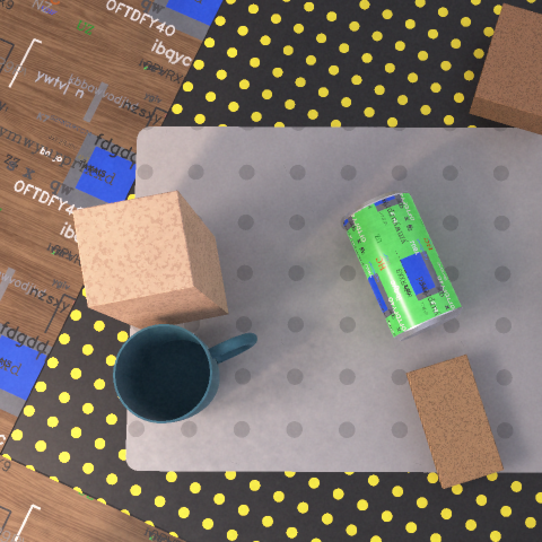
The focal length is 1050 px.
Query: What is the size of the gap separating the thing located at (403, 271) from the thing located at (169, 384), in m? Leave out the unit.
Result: 0.110
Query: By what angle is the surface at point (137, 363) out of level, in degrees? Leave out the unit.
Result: 85
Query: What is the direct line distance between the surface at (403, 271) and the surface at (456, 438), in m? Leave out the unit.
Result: 0.157
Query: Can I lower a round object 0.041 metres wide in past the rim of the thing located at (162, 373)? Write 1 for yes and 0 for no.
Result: 1
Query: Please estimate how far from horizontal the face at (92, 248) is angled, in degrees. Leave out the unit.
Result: 0
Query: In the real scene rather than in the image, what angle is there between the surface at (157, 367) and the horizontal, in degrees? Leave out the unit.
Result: 0
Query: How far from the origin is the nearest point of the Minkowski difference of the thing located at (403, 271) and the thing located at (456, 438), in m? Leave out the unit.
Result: 0.028
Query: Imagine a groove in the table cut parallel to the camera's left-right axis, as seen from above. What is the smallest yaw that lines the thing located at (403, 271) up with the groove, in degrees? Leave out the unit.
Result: 67
